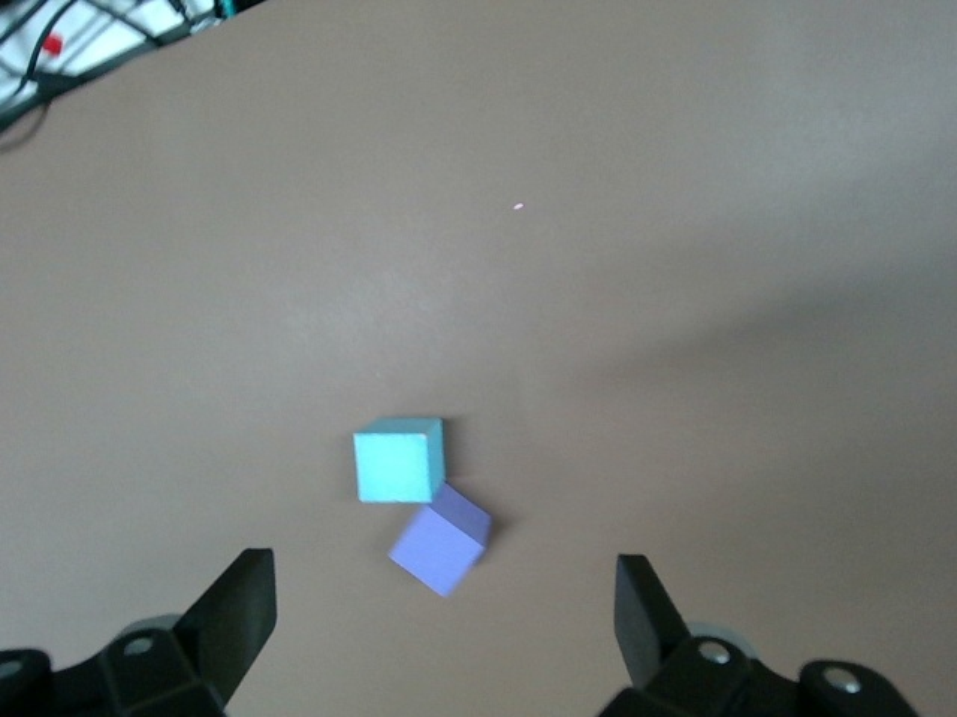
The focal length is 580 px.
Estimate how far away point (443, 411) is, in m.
0.53
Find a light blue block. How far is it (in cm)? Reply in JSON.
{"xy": [399, 456], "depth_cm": 48.1}
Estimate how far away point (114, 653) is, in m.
0.10
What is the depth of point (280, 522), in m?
0.57
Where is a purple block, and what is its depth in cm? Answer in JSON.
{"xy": [443, 541], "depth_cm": 48.5}
